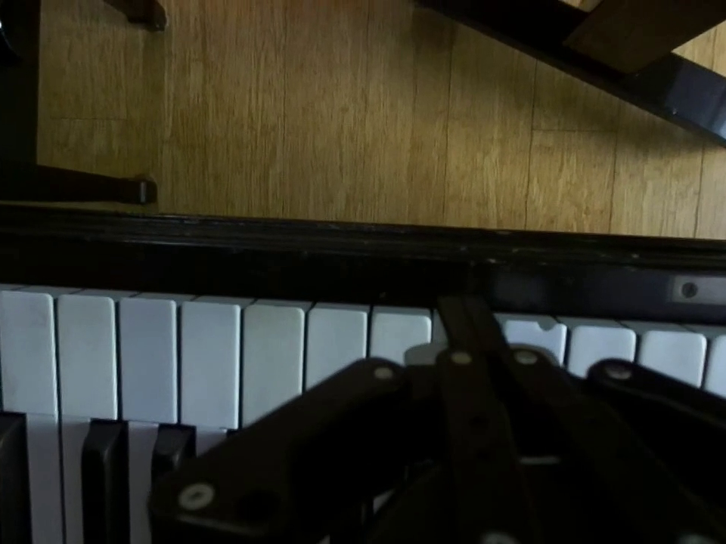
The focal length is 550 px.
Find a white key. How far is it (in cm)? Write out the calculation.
Pixel: (273, 329)
Edge pixels: (242, 362), (302, 364)
Apparent span = sqrt((302 - 242)^2 + (364 - 362)^2) = 60 px
Physical span ≈ 2.2 cm
Distance from the camera = focal length * physical span / apparent span = 550 * 2.2 / 60 = 20.2 cm
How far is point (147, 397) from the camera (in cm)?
21.0
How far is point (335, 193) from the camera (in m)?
0.93
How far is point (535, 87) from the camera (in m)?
0.89
